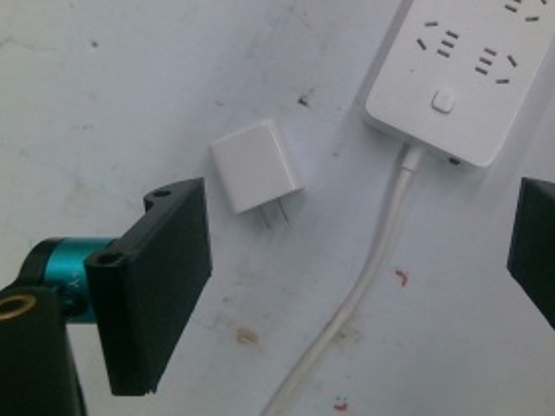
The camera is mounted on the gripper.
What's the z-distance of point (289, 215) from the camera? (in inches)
~11.5 inches

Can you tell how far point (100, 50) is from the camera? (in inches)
~12.4 inches

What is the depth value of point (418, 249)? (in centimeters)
~28.0 centimeters

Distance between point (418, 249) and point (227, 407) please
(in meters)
~0.167 meters

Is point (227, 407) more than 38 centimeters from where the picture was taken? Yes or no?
no

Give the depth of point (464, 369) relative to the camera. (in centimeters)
~27.4 centimeters

